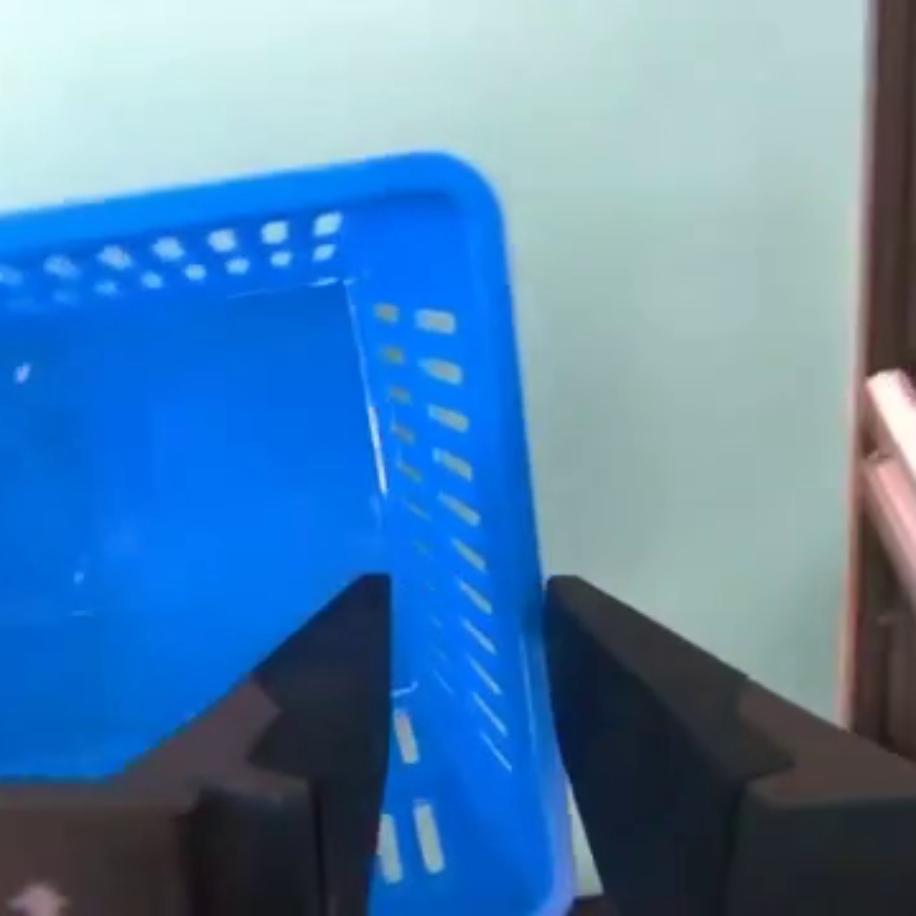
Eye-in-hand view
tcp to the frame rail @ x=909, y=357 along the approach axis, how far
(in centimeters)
The frame rail @ x=909, y=357 is 7.9 cm ahead.
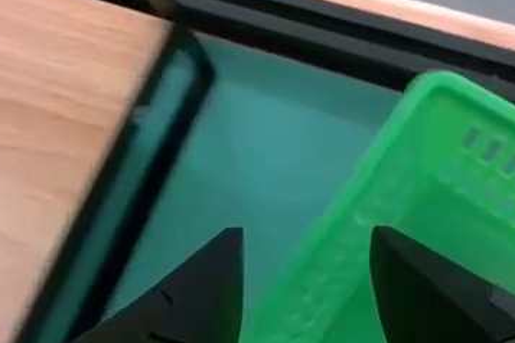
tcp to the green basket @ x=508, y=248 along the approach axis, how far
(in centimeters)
The green basket @ x=508, y=248 is 4.7 cm ahead.
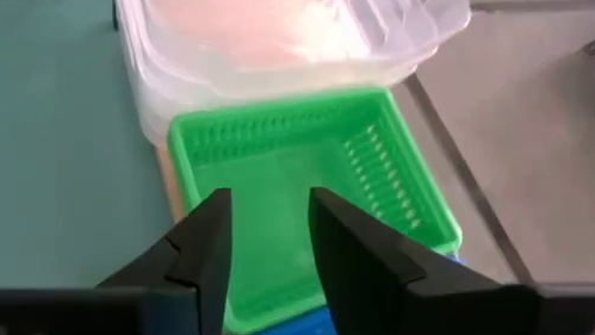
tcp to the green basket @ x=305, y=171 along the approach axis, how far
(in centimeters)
The green basket @ x=305, y=171 is 17.6 cm ahead.
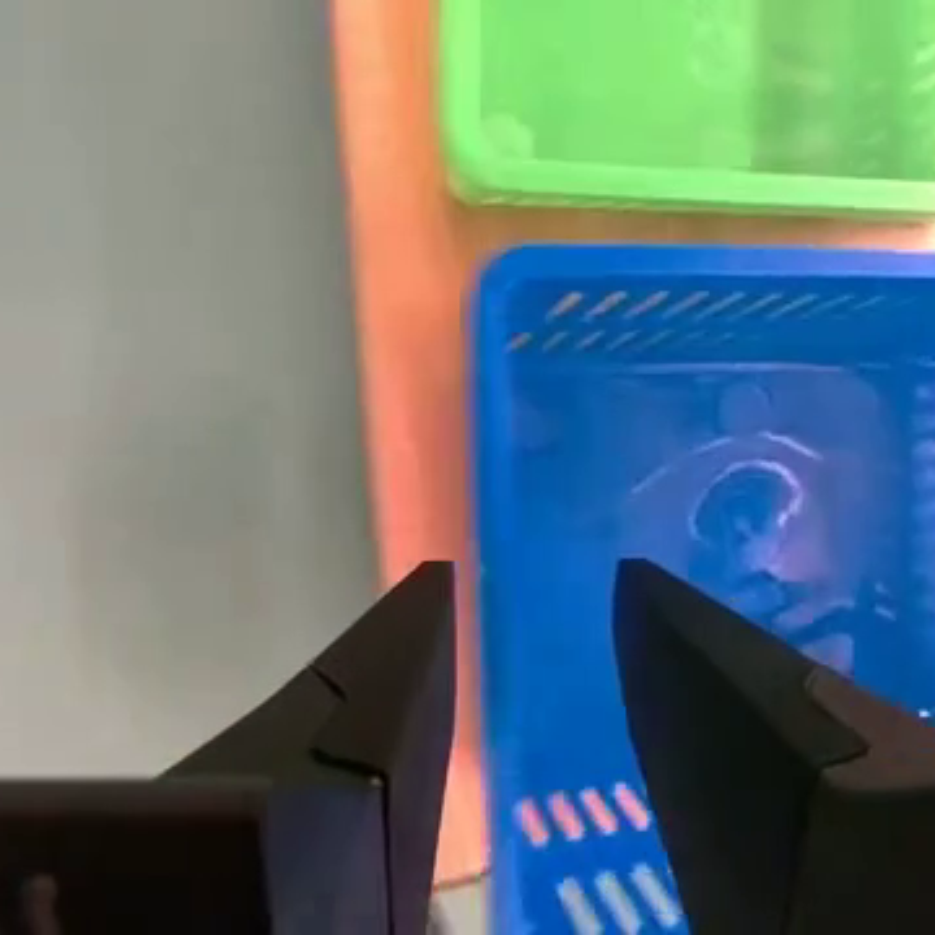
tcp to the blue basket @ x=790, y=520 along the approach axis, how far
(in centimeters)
The blue basket @ x=790, y=520 is 8.5 cm ahead.
